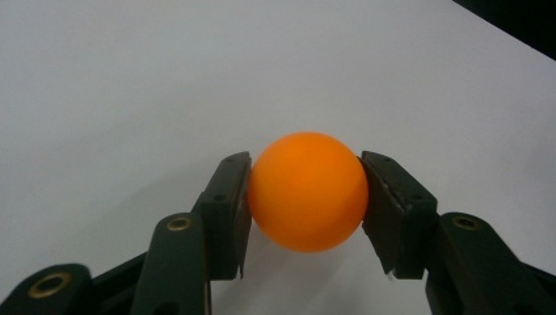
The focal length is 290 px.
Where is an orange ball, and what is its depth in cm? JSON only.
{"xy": [307, 189], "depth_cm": 6.9}
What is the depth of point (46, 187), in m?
0.122
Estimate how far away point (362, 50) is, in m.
0.232
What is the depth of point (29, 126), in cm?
13.6
